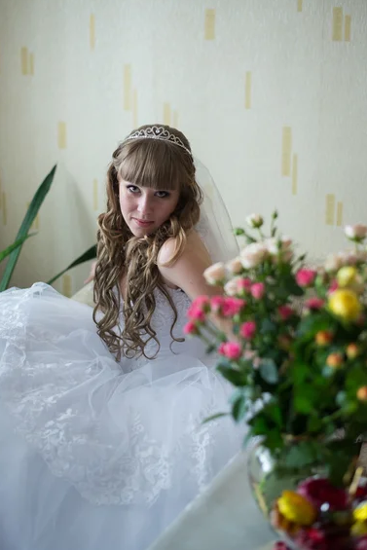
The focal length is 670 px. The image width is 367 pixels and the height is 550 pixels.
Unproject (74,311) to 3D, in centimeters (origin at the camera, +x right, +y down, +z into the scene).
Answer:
(-33, 11, 206)

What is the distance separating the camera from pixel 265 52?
8.90 feet

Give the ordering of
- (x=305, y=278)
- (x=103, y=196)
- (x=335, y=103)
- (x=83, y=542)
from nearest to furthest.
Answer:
(x=305, y=278)
(x=83, y=542)
(x=335, y=103)
(x=103, y=196)

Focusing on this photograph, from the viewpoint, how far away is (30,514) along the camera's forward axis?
147 centimetres

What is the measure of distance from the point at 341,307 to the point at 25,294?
137 cm

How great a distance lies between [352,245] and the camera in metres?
2.66

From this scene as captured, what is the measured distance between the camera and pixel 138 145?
6.23 ft

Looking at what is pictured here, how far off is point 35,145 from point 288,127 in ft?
4.24

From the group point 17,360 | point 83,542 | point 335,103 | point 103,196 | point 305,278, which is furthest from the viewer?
point 103,196

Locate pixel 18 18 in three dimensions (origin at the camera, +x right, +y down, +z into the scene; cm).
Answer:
(-77, -120, 318)

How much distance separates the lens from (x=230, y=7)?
2.74 meters

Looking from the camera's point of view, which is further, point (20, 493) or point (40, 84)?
point (40, 84)

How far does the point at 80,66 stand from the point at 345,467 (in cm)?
262

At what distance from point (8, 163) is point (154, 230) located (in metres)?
1.70

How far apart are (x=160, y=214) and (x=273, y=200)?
102 centimetres

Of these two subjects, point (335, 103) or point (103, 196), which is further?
point (103, 196)

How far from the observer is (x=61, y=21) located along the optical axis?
3101mm

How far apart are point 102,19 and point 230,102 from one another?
72cm

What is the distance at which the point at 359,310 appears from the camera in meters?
0.83

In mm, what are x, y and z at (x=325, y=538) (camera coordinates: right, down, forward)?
(184, 342, 872)

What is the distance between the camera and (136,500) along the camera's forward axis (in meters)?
1.44

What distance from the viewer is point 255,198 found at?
2861mm

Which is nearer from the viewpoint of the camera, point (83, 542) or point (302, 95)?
point (83, 542)
